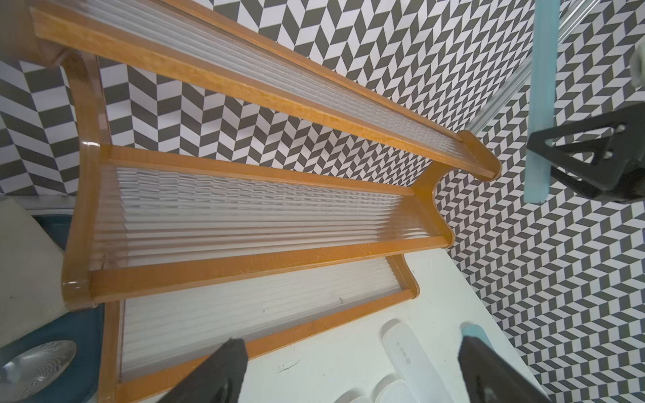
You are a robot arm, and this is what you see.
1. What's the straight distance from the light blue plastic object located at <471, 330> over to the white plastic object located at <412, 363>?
Approximately 245 millimeters.
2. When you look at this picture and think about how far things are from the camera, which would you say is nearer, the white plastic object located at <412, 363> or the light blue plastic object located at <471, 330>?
It looks like the white plastic object is nearer.
